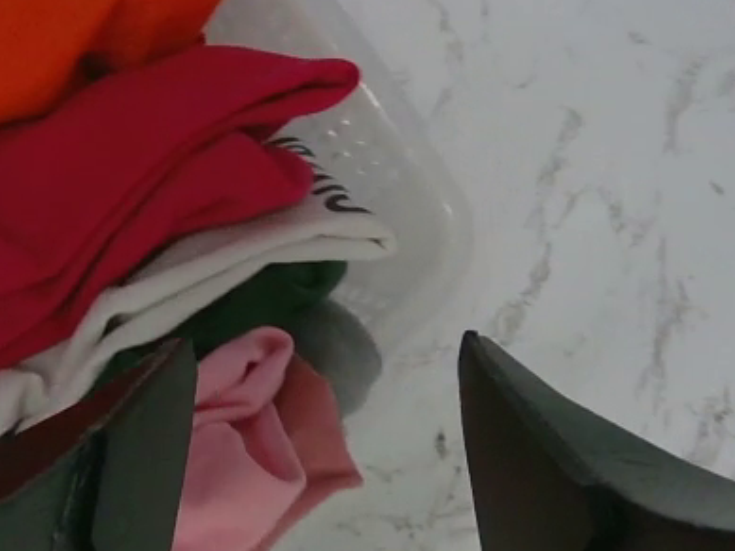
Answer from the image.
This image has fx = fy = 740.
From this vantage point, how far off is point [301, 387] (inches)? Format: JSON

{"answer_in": 10.3}

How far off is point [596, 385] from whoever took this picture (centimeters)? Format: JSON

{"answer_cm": 45.0}

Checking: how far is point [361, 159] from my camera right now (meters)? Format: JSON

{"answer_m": 0.307}

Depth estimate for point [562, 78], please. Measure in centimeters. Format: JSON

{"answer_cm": 45.1}

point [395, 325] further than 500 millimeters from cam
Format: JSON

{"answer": false}

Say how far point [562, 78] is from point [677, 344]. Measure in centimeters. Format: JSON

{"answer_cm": 18.0}

